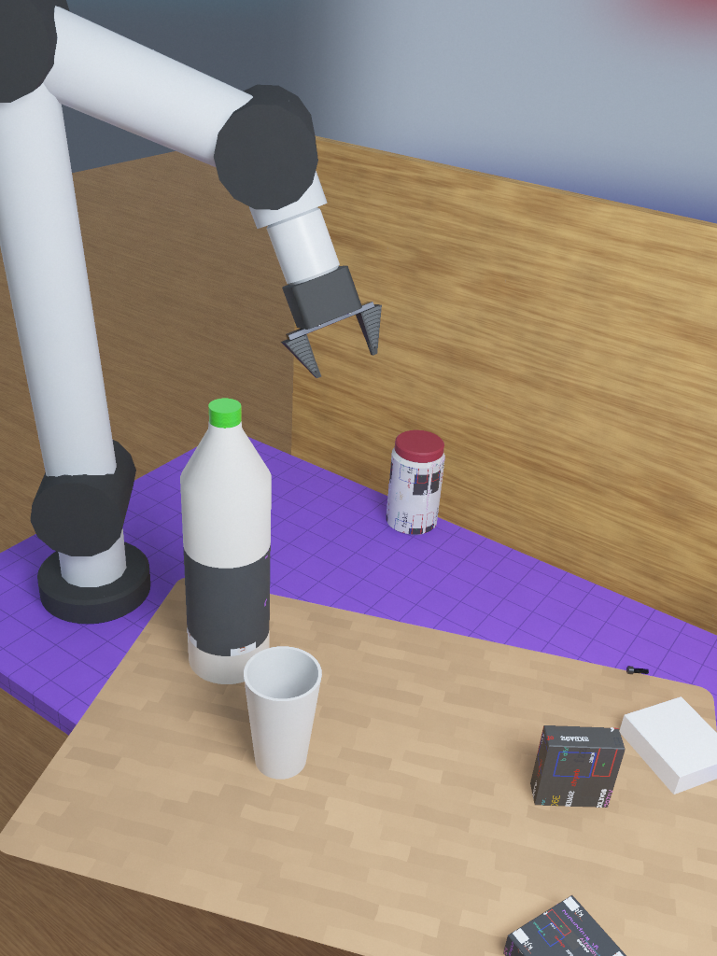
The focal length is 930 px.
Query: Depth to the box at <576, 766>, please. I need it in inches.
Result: 33.7 inches.
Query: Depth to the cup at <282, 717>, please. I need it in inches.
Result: 33.0 inches.
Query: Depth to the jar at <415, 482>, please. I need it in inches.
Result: 47.3 inches.
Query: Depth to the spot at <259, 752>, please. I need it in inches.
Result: 34.7 inches.
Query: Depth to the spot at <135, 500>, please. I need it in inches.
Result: 50.5 inches.
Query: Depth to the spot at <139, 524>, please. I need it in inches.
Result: 48.7 inches.
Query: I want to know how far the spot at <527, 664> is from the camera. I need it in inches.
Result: 41.4 inches.
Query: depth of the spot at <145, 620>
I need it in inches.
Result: 42.3 inches.
